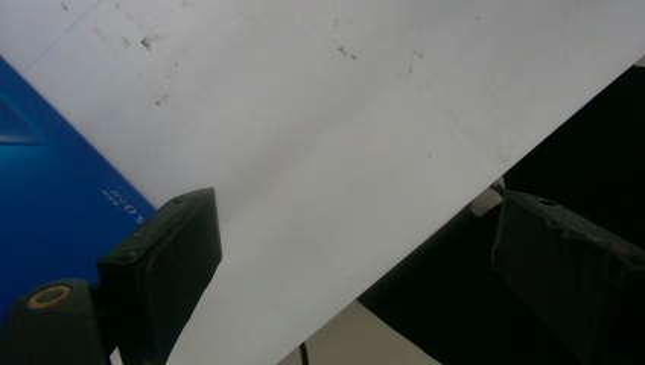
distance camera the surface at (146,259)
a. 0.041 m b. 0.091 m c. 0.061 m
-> c.
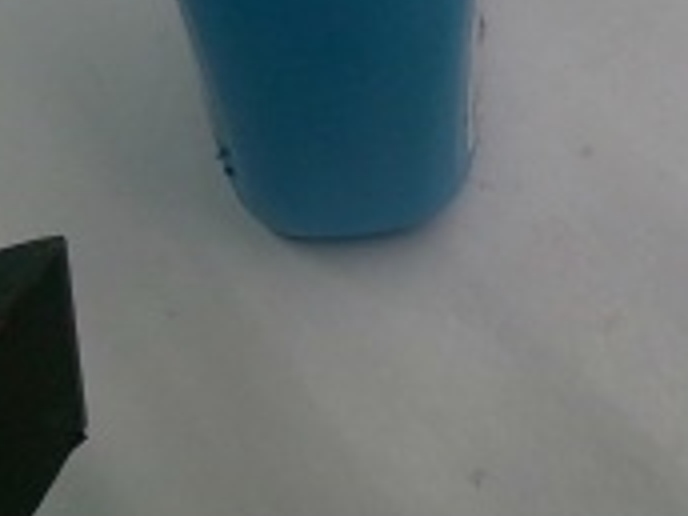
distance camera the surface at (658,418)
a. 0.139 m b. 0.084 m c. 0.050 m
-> a.
